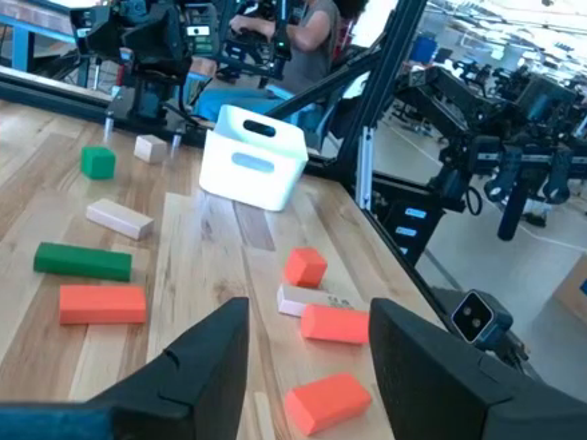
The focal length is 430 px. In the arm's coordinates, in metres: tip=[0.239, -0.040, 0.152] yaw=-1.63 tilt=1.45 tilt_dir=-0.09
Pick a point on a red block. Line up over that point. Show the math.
Red block: pixel (325, 401)
Where the gripper would land: below the picture
Offset right in the picture ≈ 0.074 m
Offset up in the picture ≈ 0.135 m
Picture right, in the arm's axes = (cos(yaw), sin(yaw)) = (cos(-1.63), sin(-1.63)) = (-0.059, -0.998)
Picture up, in the arm's axes = (-sin(yaw), cos(yaw)) = (0.998, -0.059)
Move = offset right × picture right + offset up × picture up = 0.074 × (-0.059, -0.998) + 0.135 × (0.998, -0.059) = (0.130, -0.082) m
New position = tip + move = (0.239, -0.040) + (0.130, -0.082) = (0.369, -0.122) m
Length of the move = √(0.130² + (-0.082)²) = 0.154 m
Already lined up (within 0.02 m)? 0.154 ≥ 0.02, so no
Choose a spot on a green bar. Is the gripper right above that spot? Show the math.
Green bar: pixel (58, 260)
Where the gripper would land: below the picture
Offset right in the picture ≈ -0.151 m
Offset up in the picture ≈ 0.217 m
Picture right, in the arm's axes = (cos(yaw), sin(yaw)) = (cos(-1.63), sin(-1.63)) = (-0.059, -0.998)
Picture up, in the arm's axes = (-sin(yaw), cos(yaw)) = (0.998, -0.059)
Move = offset right × picture right + offset up × picture up = -0.151 × (-0.059, -0.998) + 0.217 × (0.998, -0.059) = (0.225, 0.138) m
New position = tip + move = (0.239, -0.040) + (0.225, 0.138) = (0.464, 0.098) m
Length of the move = √(0.225² + 0.138²) = 0.264 m
Lined up (within 0.02 m)? 0.264 ≥ 0.02, so no
